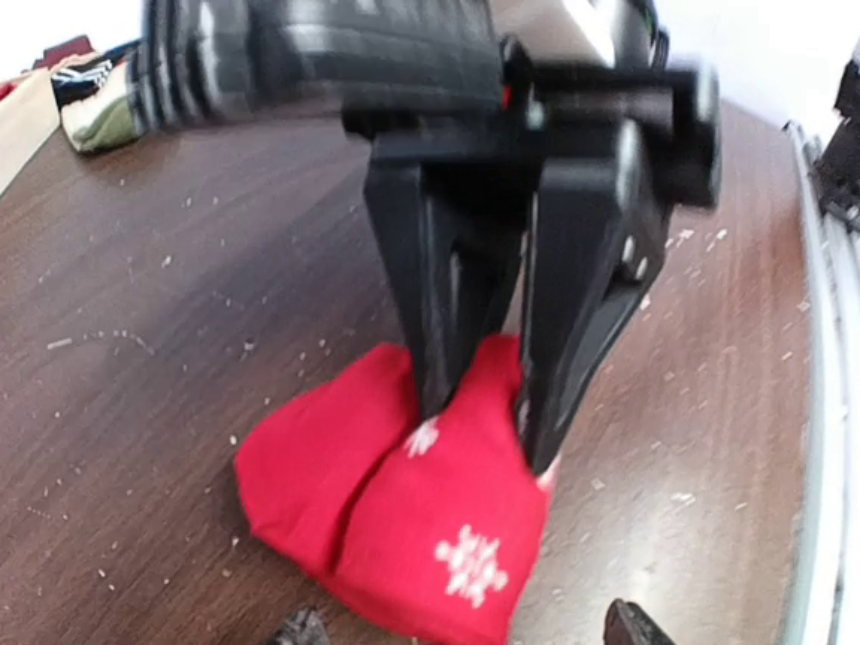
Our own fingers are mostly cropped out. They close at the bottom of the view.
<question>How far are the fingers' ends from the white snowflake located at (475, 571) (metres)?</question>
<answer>Distance is 0.013 m.</answer>
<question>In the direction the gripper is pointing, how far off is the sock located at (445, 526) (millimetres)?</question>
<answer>About 20 mm, forward only.</answer>
